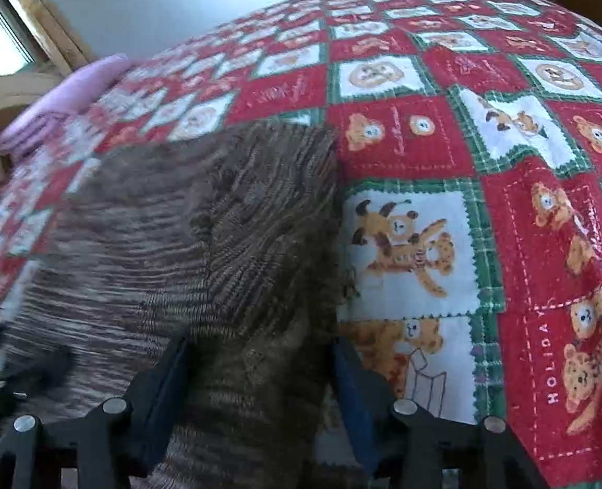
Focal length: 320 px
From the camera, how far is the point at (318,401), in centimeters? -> 10.4 centimeters, roughly.
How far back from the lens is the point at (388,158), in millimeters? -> Approximately 181 millimeters.
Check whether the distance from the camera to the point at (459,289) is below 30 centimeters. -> yes
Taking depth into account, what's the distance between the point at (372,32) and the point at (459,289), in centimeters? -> About 36.6 centimeters.
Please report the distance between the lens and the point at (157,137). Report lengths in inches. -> That's 13.7 inches.
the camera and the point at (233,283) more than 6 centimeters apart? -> yes
